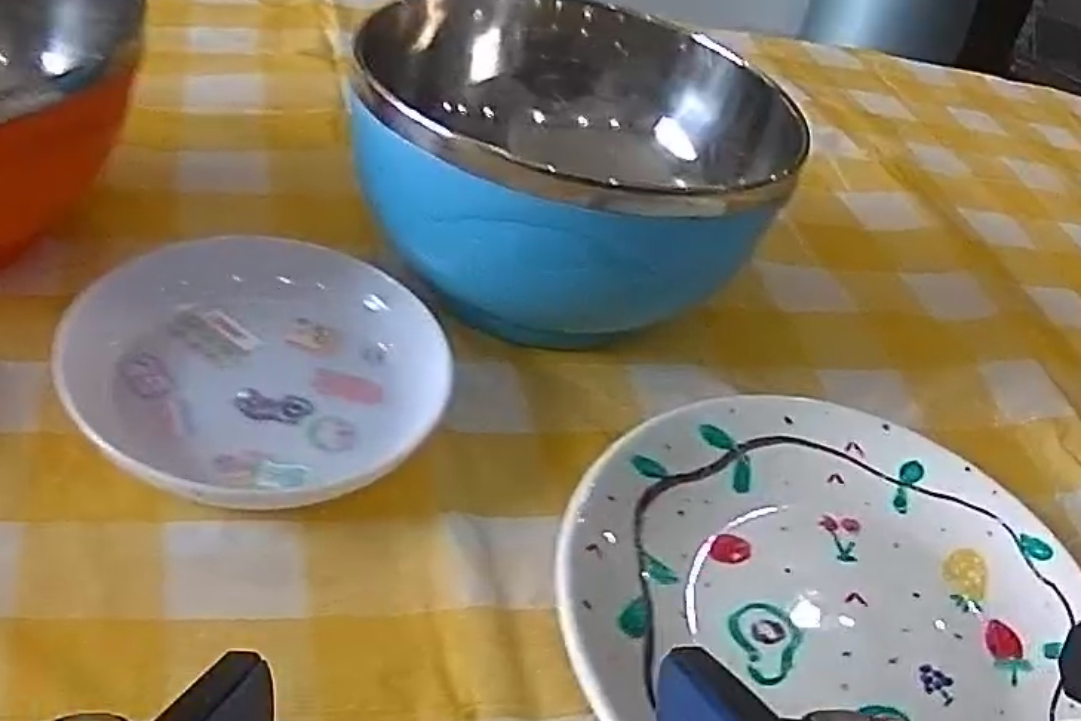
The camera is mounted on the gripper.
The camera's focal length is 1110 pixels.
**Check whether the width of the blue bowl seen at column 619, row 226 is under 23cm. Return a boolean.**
true

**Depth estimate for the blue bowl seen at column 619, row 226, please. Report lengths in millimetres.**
~252mm

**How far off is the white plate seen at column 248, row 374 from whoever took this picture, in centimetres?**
~27.8cm

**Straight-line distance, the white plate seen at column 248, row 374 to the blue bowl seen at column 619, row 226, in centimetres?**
~10.0cm

